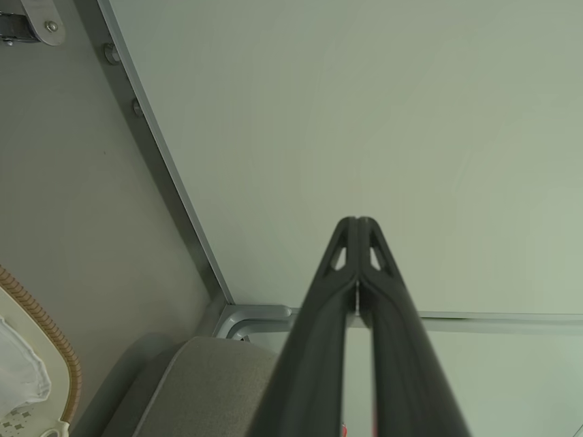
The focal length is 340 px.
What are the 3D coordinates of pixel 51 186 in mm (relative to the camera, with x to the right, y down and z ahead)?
(-367, -51, 563)

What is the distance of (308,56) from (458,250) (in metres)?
0.50

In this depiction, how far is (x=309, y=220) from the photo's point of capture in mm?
726

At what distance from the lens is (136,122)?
731 mm

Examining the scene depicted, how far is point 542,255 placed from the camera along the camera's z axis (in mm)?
630

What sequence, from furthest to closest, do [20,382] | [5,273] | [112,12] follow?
[112,12] → [20,382] → [5,273]

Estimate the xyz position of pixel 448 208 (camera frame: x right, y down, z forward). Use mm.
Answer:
(315, -20, 623)

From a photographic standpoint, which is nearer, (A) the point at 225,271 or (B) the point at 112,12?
(B) the point at 112,12

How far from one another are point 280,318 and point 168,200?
0.42 m

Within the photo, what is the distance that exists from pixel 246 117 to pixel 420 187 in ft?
1.15

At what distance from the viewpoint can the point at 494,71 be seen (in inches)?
17.81

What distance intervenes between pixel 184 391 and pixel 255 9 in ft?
2.11

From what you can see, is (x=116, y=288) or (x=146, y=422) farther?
(x=116, y=288)

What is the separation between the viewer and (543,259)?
0.64 meters

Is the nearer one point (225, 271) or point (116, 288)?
point (116, 288)

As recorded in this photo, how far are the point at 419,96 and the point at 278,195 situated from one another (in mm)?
340

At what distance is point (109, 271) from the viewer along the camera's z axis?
0.67 metres

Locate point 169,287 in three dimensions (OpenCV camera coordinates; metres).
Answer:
(-0.280, 0.161, 0.834)

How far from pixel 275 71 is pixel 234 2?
11.2 cm

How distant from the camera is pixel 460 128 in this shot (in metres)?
0.52

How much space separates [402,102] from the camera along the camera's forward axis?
20.58 inches

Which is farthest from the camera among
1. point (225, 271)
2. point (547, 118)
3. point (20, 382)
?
point (225, 271)

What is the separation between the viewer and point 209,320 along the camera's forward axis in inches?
39.29
